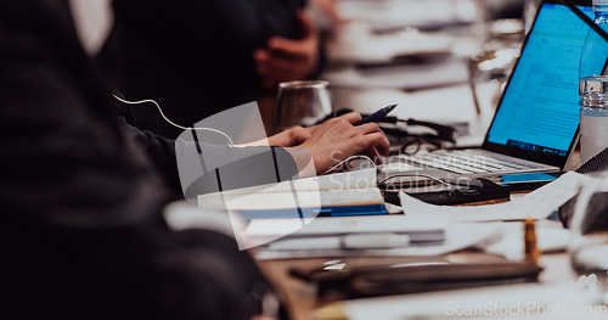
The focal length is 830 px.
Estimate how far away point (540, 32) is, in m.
1.43
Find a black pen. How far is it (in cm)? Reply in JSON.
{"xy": [377, 114], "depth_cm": 137.8}
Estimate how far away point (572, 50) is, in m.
1.35
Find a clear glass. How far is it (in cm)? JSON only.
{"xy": [302, 104], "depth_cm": 153.0}
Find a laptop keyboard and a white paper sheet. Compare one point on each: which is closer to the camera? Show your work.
Laptop keyboard: pixel (468, 162), depth ≈ 136.7 cm
White paper sheet: pixel (506, 211), depth ≈ 108.8 cm
Comparison: 108.8 < 136.7
Answer: white paper sheet
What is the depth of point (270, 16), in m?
2.05
